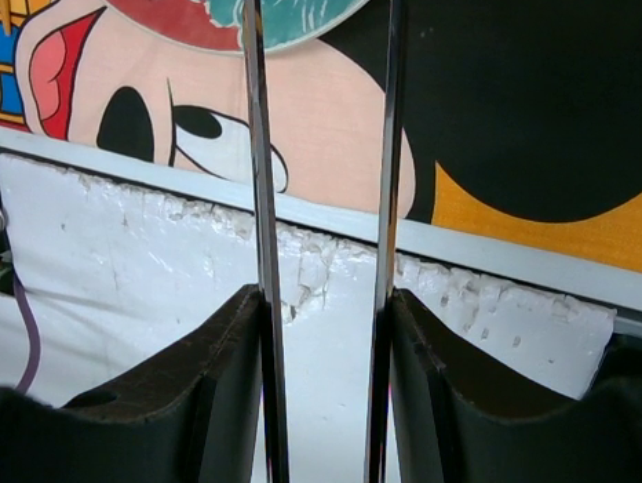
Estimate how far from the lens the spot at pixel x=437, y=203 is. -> The depth is 11 inches.
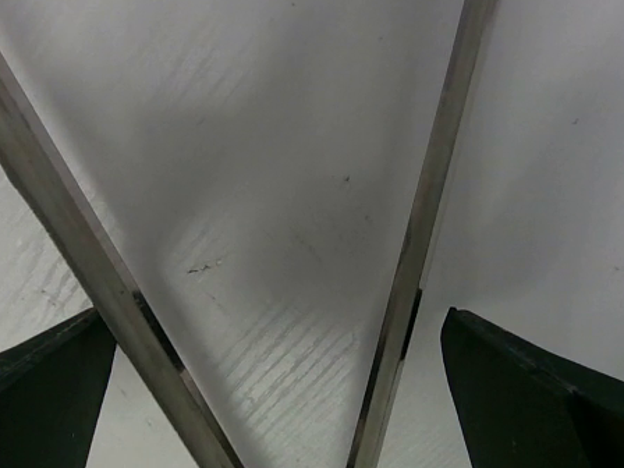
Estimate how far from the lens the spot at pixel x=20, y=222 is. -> The depth is 6 inches.
